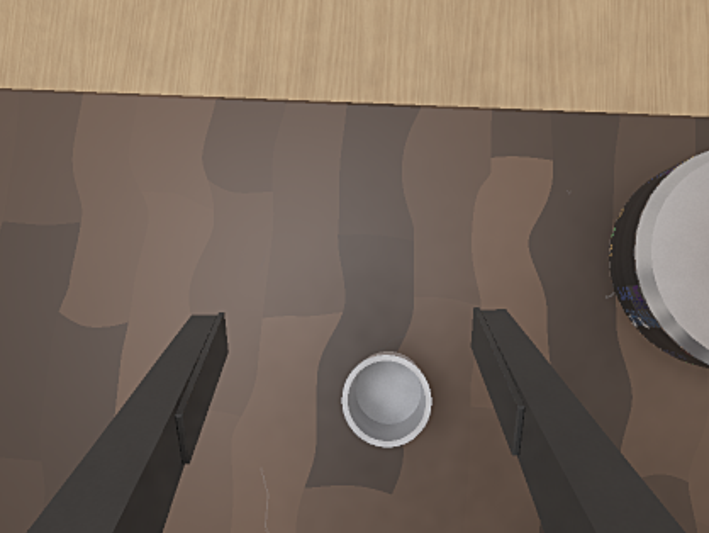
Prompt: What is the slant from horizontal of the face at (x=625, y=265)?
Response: around 90 degrees

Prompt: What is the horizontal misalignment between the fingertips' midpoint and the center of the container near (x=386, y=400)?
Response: around 3.0 centimeters

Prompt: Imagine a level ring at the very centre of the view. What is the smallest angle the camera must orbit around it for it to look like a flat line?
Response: around 84 degrees

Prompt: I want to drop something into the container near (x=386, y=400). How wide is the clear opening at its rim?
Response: around 2.9 centimeters

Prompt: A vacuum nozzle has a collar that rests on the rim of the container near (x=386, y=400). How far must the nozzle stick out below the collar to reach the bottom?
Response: around 2.3 centimeters

